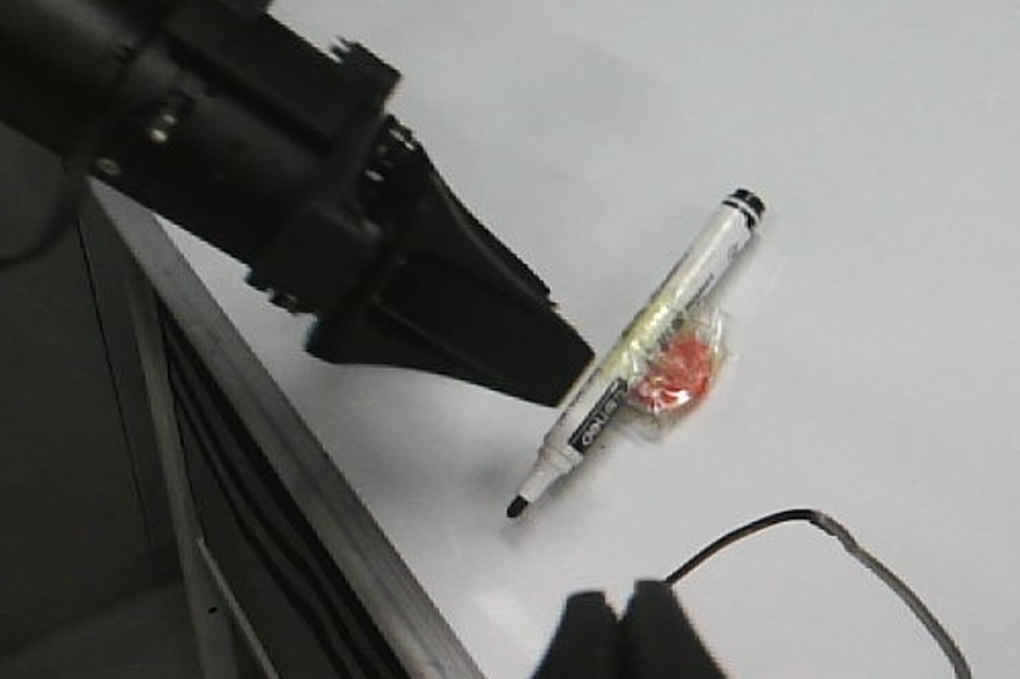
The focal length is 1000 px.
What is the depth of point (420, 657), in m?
0.343
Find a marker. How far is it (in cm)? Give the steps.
Position in the image: (724, 238)
Opposite edges: (509, 515), (755, 194)
Size in the image = √((755 - 509)² + (515 - 194)²) = 404 px
Actual size ≈ 14.0 cm
Distance = focal length · actual size / size in the image = 1000 · 14.0 / 404 = 34.7 cm
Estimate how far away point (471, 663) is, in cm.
33.8
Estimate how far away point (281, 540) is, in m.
0.617
